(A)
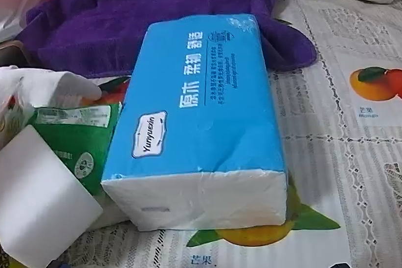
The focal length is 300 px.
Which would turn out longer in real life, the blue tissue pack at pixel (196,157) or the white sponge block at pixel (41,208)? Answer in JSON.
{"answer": "blue tissue pack"}
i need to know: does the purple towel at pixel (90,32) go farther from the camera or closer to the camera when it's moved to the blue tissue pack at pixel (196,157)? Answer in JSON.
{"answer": "closer"}
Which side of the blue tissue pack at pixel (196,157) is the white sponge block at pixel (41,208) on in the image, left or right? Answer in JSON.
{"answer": "left"}
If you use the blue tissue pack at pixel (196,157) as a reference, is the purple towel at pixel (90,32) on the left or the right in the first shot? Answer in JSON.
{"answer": "left"}
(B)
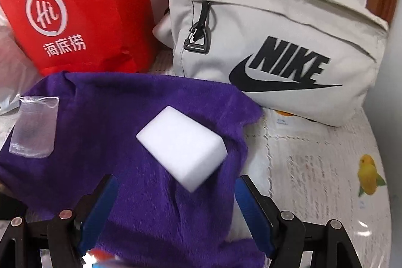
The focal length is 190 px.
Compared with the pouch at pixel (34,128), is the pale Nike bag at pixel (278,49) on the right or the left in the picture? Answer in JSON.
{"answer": "right"}
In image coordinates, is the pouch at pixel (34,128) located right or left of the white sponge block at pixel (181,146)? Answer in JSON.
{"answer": "left"}
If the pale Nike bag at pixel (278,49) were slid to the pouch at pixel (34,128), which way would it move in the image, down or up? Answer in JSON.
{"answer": "down"}
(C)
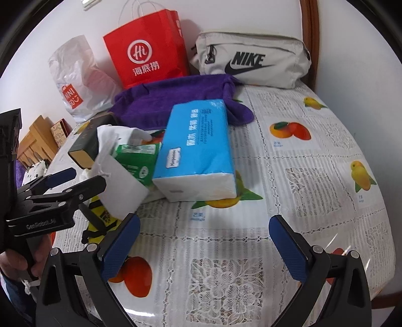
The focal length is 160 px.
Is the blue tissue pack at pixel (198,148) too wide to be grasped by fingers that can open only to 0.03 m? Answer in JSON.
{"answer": true}
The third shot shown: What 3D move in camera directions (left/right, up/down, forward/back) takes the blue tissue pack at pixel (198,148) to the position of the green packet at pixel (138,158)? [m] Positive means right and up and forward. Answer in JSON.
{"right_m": -0.086, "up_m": -0.007, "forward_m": 0.035}
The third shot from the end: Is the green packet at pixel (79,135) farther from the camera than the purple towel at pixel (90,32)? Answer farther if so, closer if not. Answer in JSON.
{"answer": "closer"}
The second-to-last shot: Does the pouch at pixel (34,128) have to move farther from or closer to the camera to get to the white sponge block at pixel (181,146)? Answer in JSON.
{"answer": "closer"}
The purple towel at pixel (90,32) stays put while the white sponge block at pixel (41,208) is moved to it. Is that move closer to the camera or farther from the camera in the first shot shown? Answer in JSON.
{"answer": "farther"}
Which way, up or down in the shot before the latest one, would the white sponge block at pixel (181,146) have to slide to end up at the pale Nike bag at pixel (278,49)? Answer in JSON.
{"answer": "up"}
